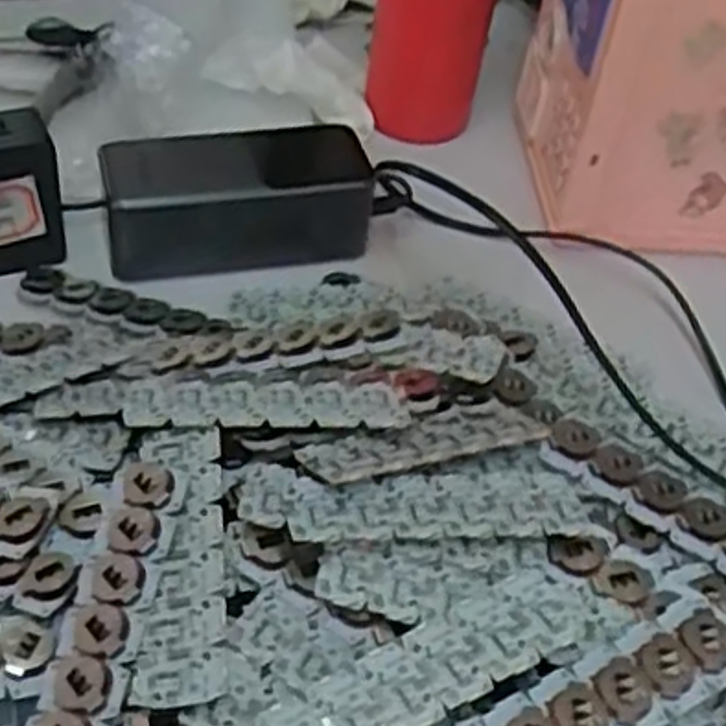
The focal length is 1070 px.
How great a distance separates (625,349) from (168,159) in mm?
241

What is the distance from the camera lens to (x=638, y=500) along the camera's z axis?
1.361 ft

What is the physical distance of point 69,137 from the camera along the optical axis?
550 mm

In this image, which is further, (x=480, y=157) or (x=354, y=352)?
(x=480, y=157)

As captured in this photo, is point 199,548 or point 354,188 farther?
point 354,188

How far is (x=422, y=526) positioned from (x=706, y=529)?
11.0cm

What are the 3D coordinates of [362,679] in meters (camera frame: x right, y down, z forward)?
(-0.001, 0.100, 0.344)

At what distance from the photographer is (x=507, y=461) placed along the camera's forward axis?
1.369 feet

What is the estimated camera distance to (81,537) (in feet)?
1.239

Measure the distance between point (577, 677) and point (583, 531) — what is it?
0.055m

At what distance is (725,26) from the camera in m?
0.493

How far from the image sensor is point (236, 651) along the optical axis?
0.348 m

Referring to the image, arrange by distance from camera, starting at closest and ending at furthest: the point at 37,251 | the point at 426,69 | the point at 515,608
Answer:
1. the point at 515,608
2. the point at 37,251
3. the point at 426,69

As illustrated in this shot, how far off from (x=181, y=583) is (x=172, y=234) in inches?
8.00

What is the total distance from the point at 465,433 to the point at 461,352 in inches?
1.89

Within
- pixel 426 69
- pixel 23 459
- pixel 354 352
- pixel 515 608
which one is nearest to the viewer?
pixel 515 608

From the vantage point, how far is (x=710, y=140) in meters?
0.535

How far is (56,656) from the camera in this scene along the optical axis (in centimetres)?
34.6

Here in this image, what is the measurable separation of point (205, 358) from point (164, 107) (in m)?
0.149

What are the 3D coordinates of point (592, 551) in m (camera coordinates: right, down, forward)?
(0.082, 0.068, 0.396)

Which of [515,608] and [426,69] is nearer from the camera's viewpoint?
[515,608]

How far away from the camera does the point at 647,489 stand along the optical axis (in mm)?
416

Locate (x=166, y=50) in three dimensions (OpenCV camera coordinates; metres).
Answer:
(-0.091, -0.145, 0.488)
